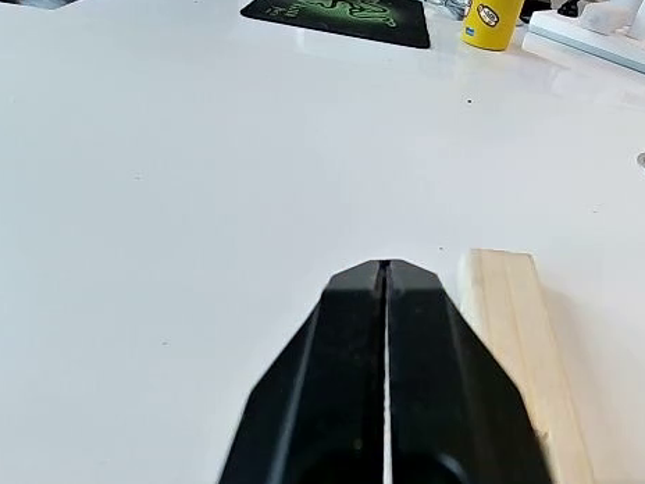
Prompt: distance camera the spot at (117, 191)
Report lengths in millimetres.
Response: 245

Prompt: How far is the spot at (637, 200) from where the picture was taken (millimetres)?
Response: 279

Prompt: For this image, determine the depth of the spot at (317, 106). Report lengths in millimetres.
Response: 352

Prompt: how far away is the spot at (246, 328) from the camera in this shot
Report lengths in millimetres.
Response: 180

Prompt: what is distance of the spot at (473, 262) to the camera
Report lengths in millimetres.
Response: 198

